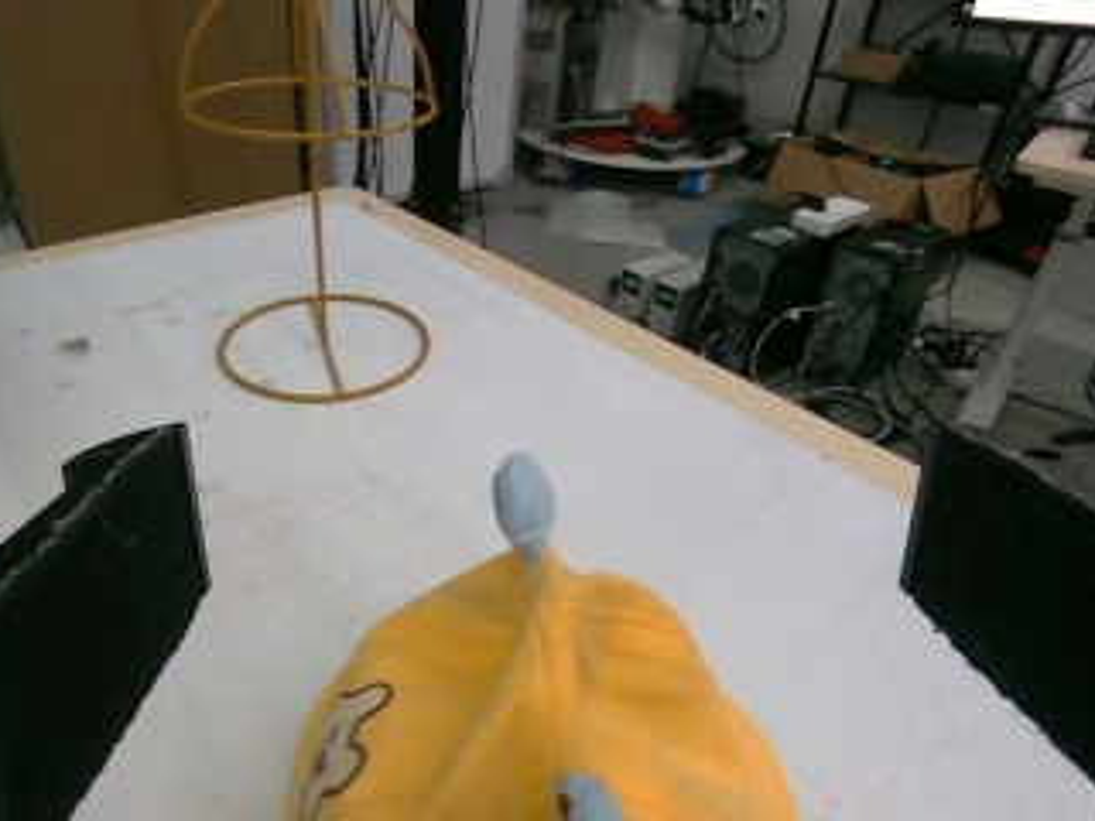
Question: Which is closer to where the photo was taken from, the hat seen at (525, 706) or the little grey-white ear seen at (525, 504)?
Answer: The hat.

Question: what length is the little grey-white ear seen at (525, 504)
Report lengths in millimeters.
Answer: It's 31 mm long.

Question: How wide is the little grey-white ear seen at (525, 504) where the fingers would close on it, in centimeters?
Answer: It's about 1.9 cm across.

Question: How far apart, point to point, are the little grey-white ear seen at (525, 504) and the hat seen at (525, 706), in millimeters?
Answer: Around 69 mm.

